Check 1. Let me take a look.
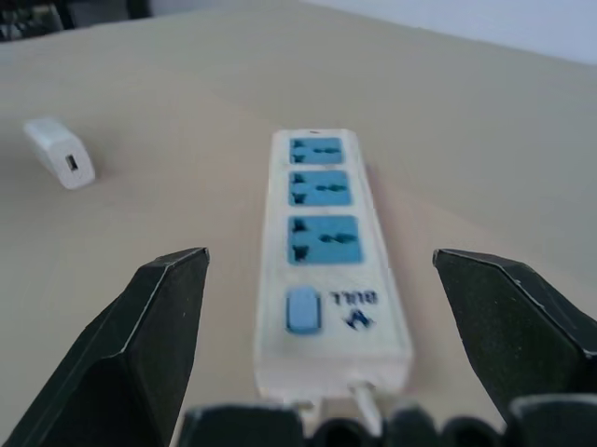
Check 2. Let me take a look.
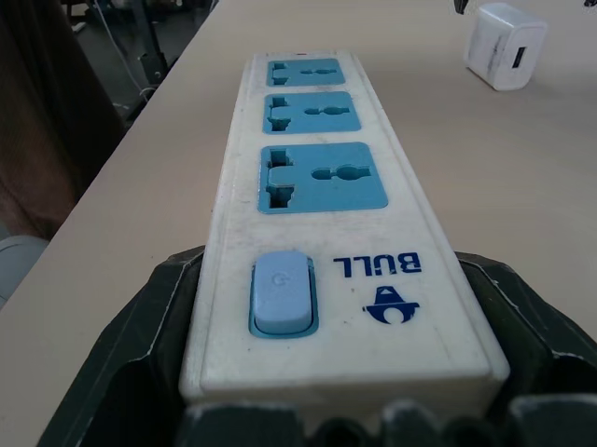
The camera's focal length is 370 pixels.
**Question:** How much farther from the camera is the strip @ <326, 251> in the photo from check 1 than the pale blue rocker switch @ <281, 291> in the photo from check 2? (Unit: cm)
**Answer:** 10.6

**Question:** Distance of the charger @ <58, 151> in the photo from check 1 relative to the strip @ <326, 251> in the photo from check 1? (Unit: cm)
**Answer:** 19.7

